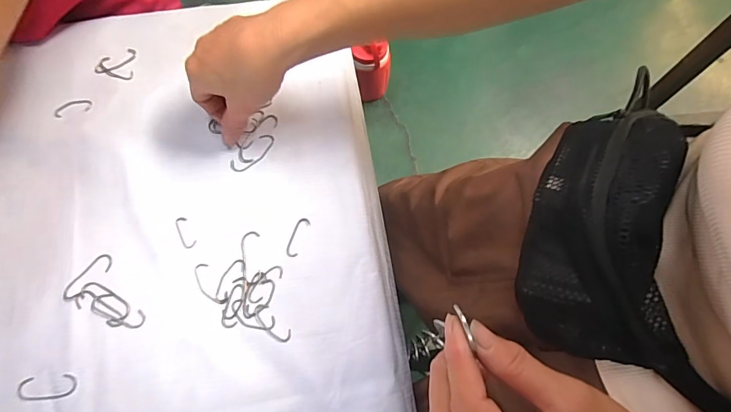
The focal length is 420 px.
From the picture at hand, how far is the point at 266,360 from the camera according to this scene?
0.32 meters

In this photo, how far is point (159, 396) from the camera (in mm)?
312

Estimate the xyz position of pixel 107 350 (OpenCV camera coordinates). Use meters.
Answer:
(-0.197, 0.110, 0.321)

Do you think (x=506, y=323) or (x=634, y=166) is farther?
(x=506, y=323)

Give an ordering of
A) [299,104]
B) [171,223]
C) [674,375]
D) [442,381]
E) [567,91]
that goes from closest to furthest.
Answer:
[442,381], [674,375], [171,223], [299,104], [567,91]

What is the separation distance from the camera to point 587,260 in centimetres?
27.2

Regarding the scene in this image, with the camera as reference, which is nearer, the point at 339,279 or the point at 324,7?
the point at 324,7

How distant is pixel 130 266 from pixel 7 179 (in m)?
0.13

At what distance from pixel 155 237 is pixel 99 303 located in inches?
2.52

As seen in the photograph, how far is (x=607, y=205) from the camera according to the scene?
0.831 feet

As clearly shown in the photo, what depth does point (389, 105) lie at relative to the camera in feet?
4.34

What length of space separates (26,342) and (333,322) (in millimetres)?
235

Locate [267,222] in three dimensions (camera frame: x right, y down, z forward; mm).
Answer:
(-83, 14, 359)

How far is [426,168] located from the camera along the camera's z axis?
4.019ft

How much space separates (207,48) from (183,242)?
157 millimetres

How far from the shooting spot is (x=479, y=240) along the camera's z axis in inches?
17.32

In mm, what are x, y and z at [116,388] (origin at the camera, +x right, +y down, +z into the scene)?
(-185, 136, 313)

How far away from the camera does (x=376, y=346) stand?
32.6 cm

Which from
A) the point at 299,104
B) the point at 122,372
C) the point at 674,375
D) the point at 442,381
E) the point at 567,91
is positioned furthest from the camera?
the point at 567,91

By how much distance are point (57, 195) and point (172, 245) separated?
0.11 meters

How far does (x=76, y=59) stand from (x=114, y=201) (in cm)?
15.7

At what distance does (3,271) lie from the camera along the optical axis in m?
0.34

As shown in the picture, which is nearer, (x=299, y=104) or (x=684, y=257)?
(x=684, y=257)
